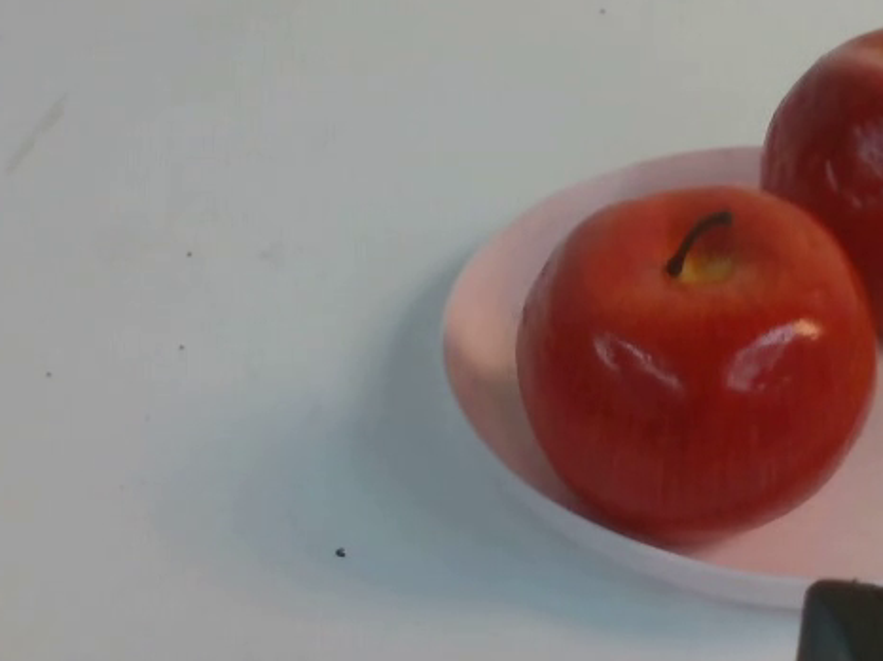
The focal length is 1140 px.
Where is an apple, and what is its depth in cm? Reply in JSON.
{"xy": [696, 334], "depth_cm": 22.8}
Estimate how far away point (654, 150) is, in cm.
42.4
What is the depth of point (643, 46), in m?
0.488
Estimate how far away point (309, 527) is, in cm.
30.5
